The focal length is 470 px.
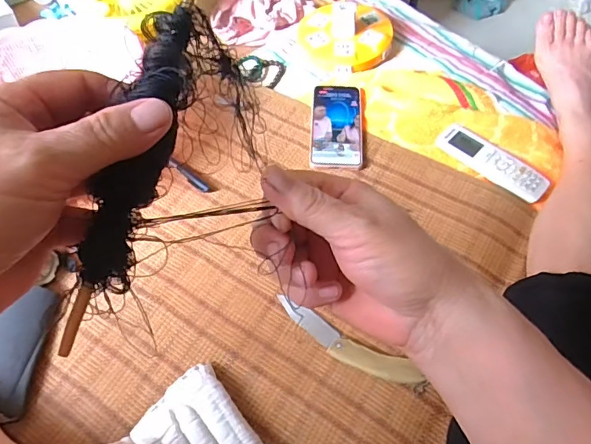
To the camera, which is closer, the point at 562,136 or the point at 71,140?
the point at 71,140

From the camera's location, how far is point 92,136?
18.0cm

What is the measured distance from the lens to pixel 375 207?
0.794 feet

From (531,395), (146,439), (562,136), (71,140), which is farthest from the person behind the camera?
(562,136)

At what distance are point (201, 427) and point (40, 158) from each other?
0.398m

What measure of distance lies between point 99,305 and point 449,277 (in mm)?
477

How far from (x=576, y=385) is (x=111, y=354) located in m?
0.480

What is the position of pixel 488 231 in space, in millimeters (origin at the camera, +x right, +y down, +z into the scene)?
(256, 12, 623)

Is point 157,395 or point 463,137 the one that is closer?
point 157,395

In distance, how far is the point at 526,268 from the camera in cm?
58.8

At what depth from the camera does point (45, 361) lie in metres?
0.546

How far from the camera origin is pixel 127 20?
885mm

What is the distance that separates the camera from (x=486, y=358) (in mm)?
234

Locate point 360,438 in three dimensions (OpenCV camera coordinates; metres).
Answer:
(0.070, 0.234, 0.507)

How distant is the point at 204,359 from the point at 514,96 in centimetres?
64.7

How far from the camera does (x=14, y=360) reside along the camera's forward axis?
52.2 cm

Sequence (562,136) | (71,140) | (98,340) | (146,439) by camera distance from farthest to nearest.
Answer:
(562,136), (98,340), (146,439), (71,140)

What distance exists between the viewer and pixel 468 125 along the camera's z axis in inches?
28.44

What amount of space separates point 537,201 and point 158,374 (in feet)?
1.773

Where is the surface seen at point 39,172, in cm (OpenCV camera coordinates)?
(-9.0, -1.8, 16.6)

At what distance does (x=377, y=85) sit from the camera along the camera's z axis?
2.470 feet

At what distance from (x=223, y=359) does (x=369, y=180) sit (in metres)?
0.317

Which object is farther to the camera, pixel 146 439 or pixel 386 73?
pixel 386 73
